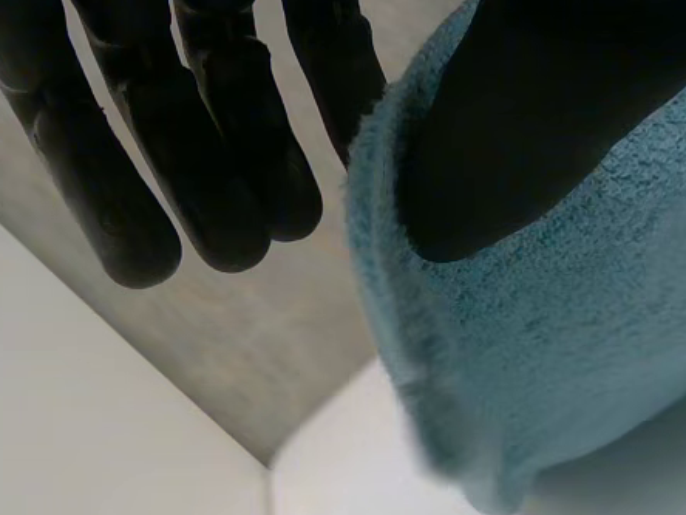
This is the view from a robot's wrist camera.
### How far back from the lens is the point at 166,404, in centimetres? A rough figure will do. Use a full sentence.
In this image, the depth of the point at 166,404 is roughly 67 centimetres.

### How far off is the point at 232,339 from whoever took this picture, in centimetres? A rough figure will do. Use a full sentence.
Looking through the camera, the point at 232,339 is about 75 centimetres away.

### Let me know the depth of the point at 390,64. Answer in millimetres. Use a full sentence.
The point at 390,64 lies at roughly 712 millimetres from the camera.

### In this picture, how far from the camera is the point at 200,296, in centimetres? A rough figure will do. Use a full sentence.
Relative to the camera, the point at 200,296 sits at a depth of 73 centimetres.

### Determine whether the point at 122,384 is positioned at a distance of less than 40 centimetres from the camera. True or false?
False

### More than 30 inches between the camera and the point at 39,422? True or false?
False

